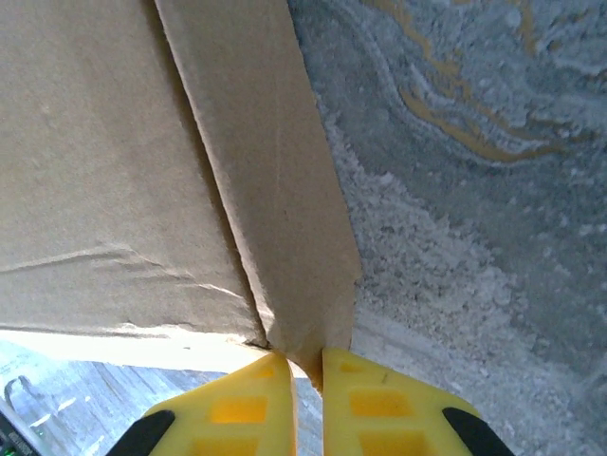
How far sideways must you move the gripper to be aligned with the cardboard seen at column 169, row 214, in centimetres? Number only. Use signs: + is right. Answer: -3.7
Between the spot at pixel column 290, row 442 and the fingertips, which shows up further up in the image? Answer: the fingertips
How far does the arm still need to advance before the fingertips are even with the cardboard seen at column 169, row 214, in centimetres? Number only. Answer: 2.2
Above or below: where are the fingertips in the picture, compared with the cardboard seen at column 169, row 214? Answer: below
